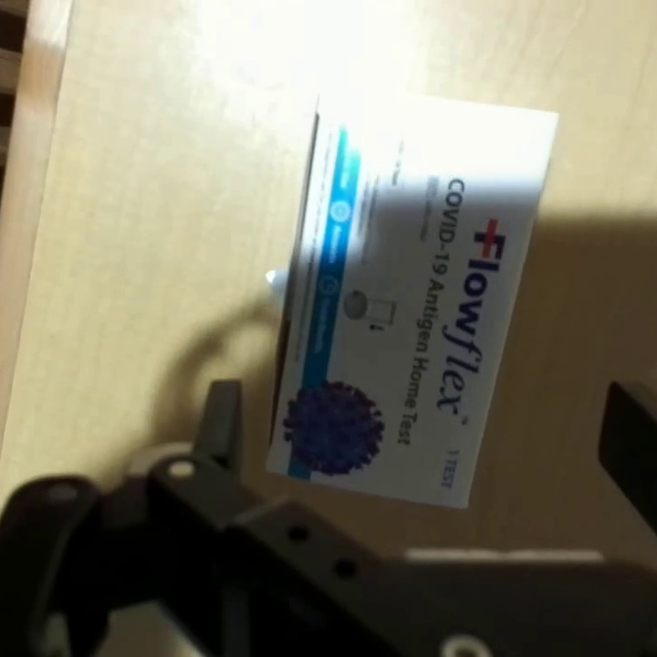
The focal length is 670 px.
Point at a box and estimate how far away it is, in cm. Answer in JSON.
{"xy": [376, 354], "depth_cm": 19.2}
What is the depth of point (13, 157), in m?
0.297
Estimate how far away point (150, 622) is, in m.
0.351
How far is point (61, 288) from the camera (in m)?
0.309
